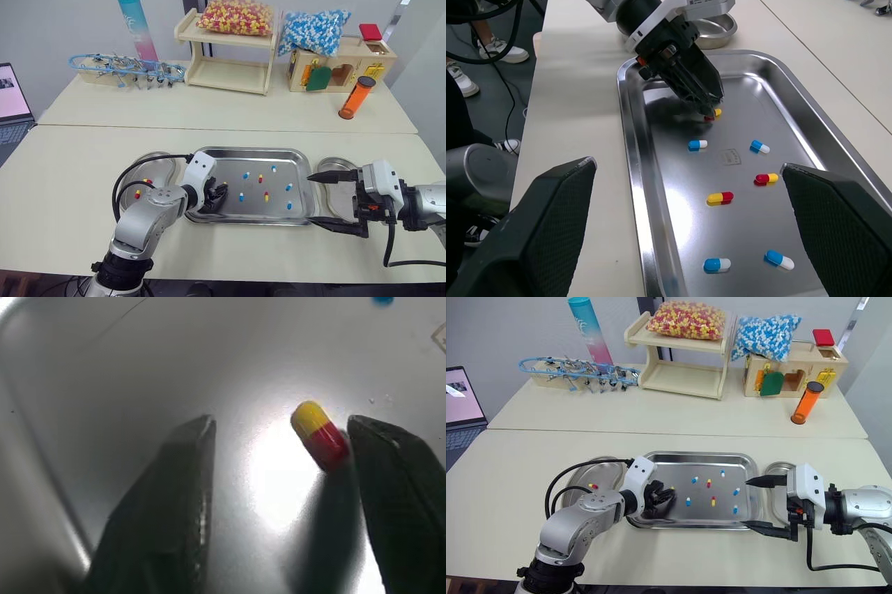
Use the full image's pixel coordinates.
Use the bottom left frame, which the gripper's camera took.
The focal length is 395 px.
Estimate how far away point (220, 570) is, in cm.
9.0
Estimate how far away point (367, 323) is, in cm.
12.0
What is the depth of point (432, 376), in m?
0.115
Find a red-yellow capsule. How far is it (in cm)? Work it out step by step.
Location: (318, 436)
Edges: (299, 405), (340, 464)
Size in pixels = sqrt((340 - 299)^2 + (464 - 405)^2) = 72 px
Real size ≈ 1.9 cm
Depth = focal length * real size / size in pixels = 395 * 1.9 / 72 = 10.4 cm
